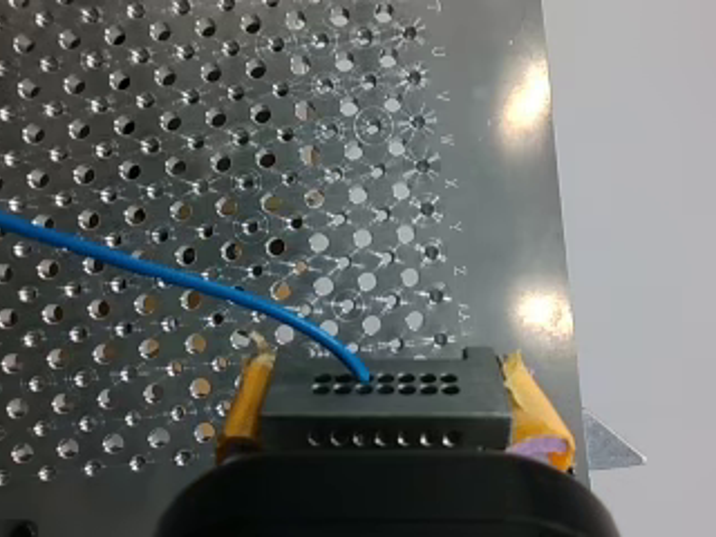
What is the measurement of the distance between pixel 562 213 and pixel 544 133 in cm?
3.8

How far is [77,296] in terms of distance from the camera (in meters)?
0.302

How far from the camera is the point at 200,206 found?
304 mm

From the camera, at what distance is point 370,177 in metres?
0.307

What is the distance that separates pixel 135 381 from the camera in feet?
0.991

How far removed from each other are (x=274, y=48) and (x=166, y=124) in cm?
6.0

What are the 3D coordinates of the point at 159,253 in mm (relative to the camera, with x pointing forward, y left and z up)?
(303, 88, 6)

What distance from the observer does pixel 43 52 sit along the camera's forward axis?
304 millimetres

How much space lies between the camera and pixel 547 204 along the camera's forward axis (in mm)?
309

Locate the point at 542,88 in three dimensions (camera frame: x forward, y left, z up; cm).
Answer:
(31.0, -8.5, 8.3)

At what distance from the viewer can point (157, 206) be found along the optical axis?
0.304 meters

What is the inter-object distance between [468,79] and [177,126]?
0.134 m

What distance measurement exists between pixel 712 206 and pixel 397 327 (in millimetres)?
163

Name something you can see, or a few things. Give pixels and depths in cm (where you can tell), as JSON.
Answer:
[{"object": "connector", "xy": [388, 408], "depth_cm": 10.3}, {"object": "shiny perforated metal table", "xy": [63, 115], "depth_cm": 30.4}, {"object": "thin blue cable", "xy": [121, 262]}]

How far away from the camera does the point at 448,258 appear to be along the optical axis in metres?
0.307
